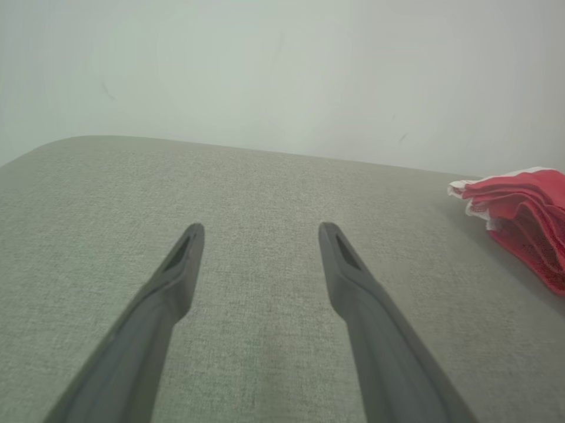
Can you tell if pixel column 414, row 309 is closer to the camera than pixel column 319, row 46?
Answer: yes
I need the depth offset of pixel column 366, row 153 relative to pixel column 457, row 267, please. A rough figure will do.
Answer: about 37 cm
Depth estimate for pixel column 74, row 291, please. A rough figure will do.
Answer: about 17 cm
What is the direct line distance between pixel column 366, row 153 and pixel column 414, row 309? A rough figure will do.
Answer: about 46 cm
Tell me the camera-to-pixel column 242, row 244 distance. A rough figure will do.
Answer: about 23 cm
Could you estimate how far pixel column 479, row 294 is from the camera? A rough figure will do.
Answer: about 22 cm
